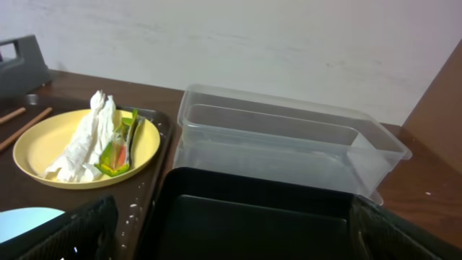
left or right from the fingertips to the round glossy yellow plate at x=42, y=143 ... Left
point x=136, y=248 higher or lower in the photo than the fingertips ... Lower
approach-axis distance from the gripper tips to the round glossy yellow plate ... 0.222 m
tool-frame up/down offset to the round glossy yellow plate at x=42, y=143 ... Down by 0.087 m
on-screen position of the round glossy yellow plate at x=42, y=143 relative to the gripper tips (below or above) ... Above
